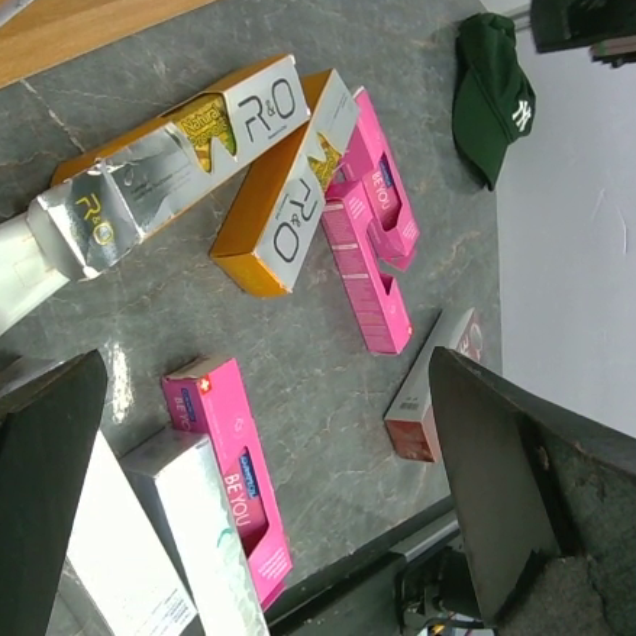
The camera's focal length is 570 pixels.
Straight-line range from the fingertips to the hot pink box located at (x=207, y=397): 19.6 cm.
